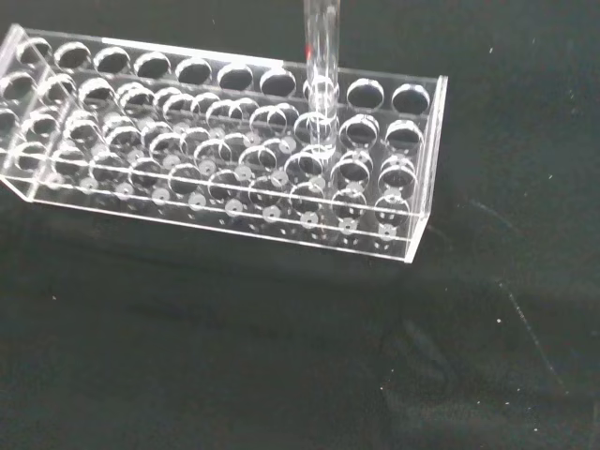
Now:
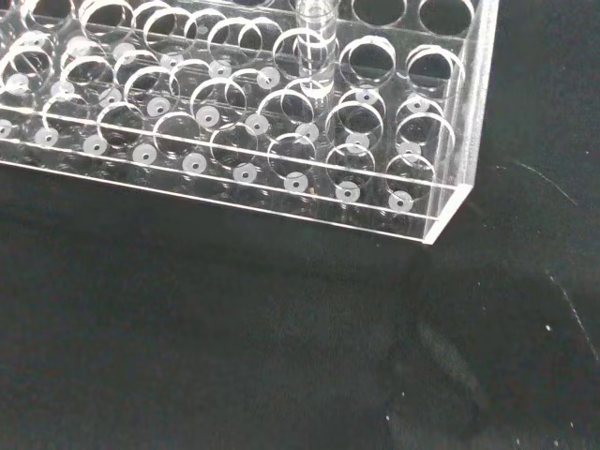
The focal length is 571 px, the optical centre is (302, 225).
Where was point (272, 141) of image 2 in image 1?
[294, 186]
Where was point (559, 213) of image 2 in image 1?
[505, 238]
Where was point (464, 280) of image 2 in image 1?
[436, 288]
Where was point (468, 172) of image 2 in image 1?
[427, 205]
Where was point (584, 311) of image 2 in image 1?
[525, 309]
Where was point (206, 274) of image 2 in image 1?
[245, 286]
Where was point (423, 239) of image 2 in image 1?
[404, 258]
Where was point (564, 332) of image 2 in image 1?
[511, 323]
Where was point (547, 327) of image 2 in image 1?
[498, 320]
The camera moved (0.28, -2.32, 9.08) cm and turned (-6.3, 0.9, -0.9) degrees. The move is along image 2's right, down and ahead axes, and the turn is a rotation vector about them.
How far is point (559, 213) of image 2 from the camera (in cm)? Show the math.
In image 1: (505, 238)
Lens distortion: small
Without the rotation = (505, 238) rotated by (6.3, -0.9, 0.9) degrees = (496, 178)
Disparity in x = 496 - 559 = -63 px
Pixels from centre = 496 - 302 = 194 px
Depth = (focal length * move right - pixels from centre * move ahead) / disparity = (571 * 0.28 - 194 * 9.08) / (-63) = (159.88 - 1761.52) / (-63) = -1601.64 / (-63) = 25.4 cm
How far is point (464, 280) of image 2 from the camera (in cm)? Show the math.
In image 1: (436, 288)
Lens distortion: small
Without the rotation = (436, 288) rotated by (6.3, -0.9, 0.9) degrees = (425, 227)
Disparity in y = 227 - 280 = -53 px
Pixels from centre = 227 - 225 = 2 px
Depth = (focal length * move down - pixels from centre * move ahead) / disparity = (571 * (-2.32) - 2 * 9.08) / (-53) = (-1324.72 - 18.16) / (-53) = -1342.88 / (-53) = 25.3 cm
